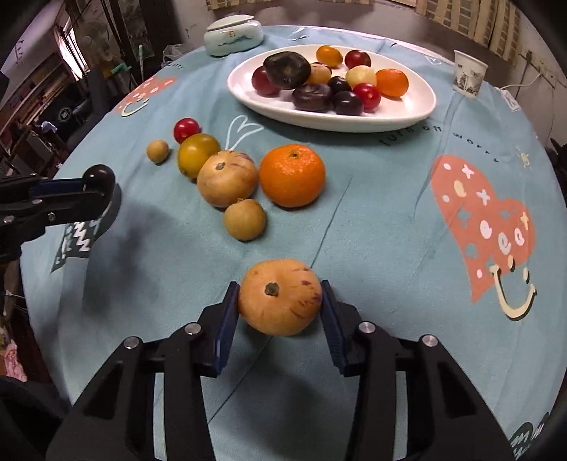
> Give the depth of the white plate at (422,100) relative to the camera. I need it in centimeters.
17.9
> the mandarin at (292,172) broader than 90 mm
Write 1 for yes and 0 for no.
0
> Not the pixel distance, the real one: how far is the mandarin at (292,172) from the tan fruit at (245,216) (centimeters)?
4.0
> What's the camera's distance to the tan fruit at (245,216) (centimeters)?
13.5
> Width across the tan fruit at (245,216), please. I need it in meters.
0.027
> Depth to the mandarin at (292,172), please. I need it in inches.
5.1
